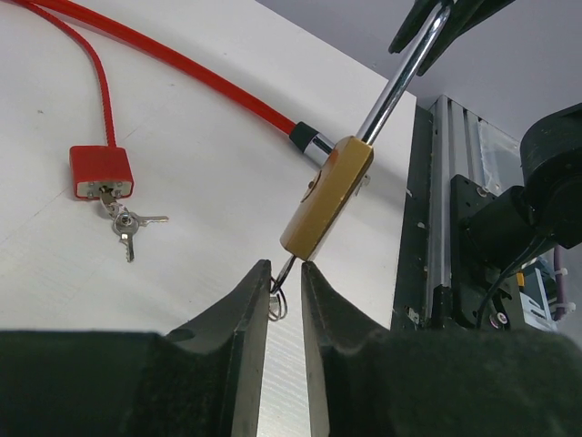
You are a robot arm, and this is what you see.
Can u tell how long the brass padlock at (x=332, y=187) is
Use centimetres. No need to be exact. 4
Depth estimate for the brass padlock at (x=332, y=187), please. Use centimetres. No need to be exact. 12
